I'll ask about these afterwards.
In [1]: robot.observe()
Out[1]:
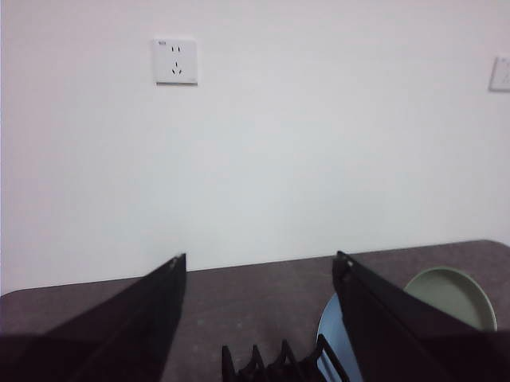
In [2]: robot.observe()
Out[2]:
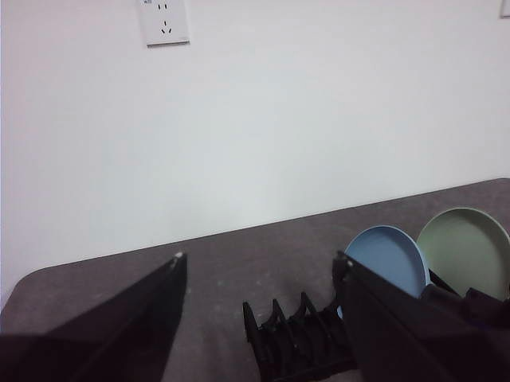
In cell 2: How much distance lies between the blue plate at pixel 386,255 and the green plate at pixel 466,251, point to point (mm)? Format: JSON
{"answer_mm": 145}

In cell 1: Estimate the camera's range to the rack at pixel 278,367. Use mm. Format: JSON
{"answer_mm": 618}

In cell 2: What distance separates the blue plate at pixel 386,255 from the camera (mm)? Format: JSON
{"answer_mm": 605}

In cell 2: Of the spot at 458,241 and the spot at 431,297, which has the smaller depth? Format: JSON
{"answer": "spot at 431,297"}

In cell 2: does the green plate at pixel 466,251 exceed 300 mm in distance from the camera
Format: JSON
{"answer": true}

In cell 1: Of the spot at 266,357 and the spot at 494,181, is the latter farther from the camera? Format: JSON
{"answer": true}

